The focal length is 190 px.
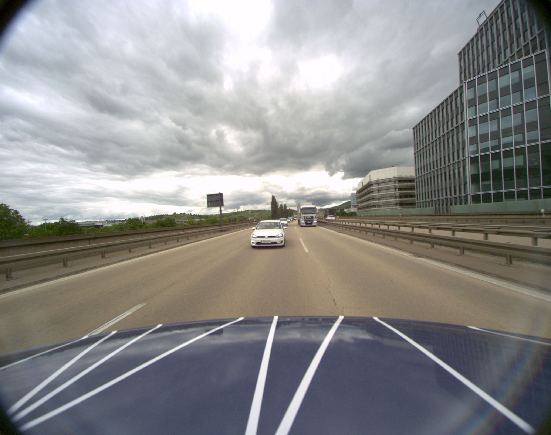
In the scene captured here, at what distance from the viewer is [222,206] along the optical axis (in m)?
23.6

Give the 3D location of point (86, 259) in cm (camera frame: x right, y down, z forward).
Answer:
(-802, 168, 815)

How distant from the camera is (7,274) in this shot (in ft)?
16.2

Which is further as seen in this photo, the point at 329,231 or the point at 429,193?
the point at 429,193

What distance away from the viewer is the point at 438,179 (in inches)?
2170

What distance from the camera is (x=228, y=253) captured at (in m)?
9.36

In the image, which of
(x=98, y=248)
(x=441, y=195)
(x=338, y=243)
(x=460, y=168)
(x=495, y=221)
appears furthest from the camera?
(x=441, y=195)

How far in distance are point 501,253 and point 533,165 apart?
55777 mm

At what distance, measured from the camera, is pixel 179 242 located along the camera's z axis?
46.1 ft

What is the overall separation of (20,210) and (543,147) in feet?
441

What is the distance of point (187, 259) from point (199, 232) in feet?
25.1

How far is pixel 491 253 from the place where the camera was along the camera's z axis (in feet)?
16.8

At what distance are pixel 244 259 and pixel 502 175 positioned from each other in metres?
58.9

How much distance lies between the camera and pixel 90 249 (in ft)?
27.4

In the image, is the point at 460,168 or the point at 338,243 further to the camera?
the point at 460,168

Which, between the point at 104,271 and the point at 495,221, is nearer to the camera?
the point at 104,271

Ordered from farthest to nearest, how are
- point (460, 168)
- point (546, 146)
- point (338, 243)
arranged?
point (460, 168) → point (546, 146) → point (338, 243)

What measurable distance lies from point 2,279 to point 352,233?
17646 mm

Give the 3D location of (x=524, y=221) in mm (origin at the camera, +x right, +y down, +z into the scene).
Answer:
(21011, 138, 16419)

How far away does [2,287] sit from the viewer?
5.06 metres

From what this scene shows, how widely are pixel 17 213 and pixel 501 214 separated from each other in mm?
111097

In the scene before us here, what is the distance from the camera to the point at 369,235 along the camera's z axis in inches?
557

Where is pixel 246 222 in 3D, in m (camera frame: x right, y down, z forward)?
(-5.64, 0.44, 36.61)
